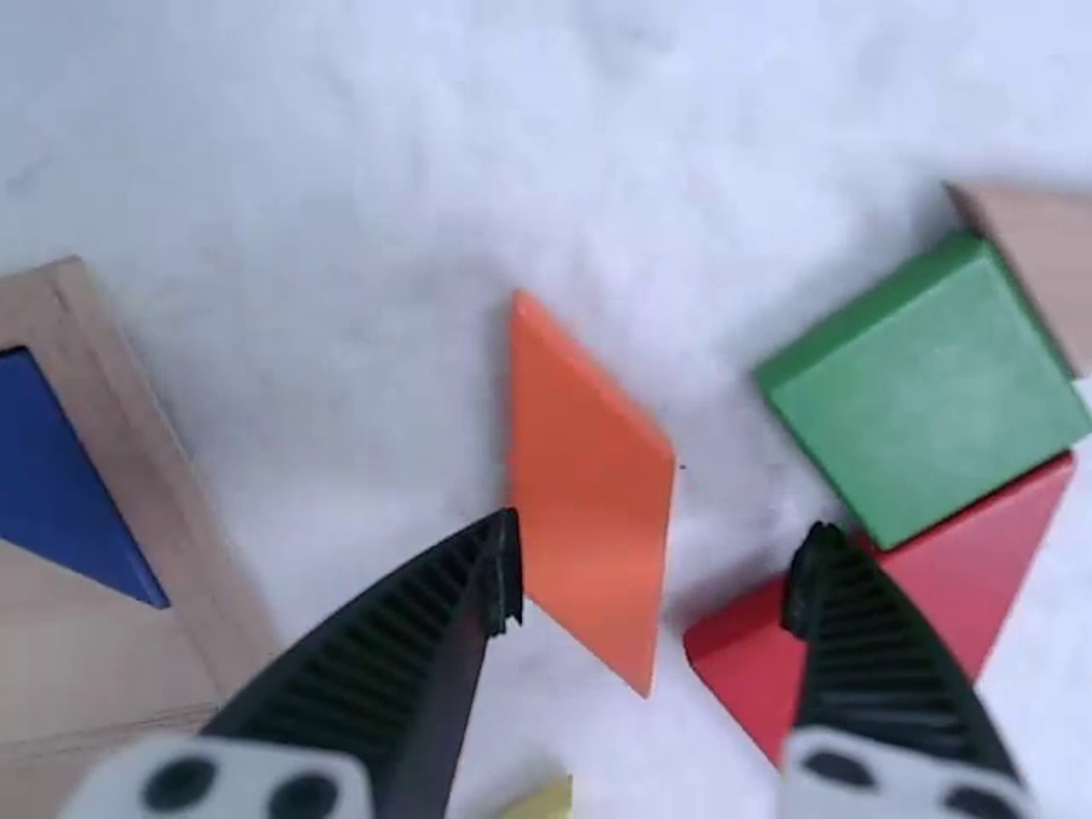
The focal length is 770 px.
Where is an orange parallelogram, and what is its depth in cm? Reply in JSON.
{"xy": [589, 485], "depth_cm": 11.4}
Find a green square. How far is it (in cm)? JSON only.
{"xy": [922, 417], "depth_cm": 10.7}
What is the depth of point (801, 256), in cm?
10.7
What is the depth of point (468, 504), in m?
0.126
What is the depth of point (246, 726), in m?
0.080
